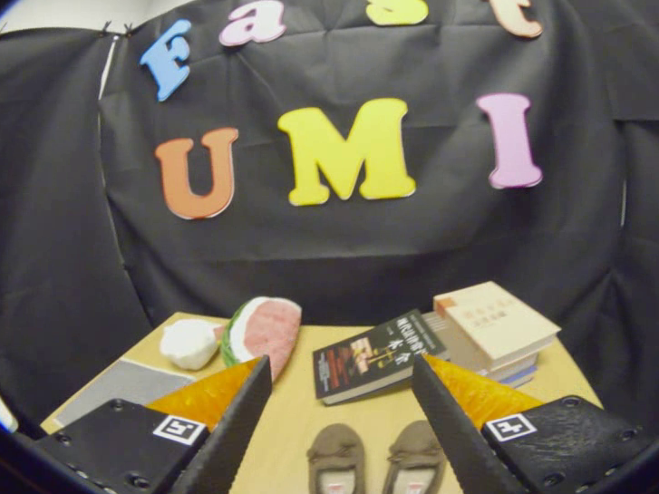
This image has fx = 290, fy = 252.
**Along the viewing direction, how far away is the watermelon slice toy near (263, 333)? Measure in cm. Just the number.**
60

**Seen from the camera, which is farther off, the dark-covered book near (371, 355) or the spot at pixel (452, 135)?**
spot at pixel (452, 135)

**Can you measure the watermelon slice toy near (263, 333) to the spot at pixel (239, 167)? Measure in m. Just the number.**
0.56

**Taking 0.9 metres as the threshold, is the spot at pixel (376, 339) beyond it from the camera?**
No.

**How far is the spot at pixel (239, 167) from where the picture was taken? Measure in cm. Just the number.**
84

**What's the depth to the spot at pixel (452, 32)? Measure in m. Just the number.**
0.58

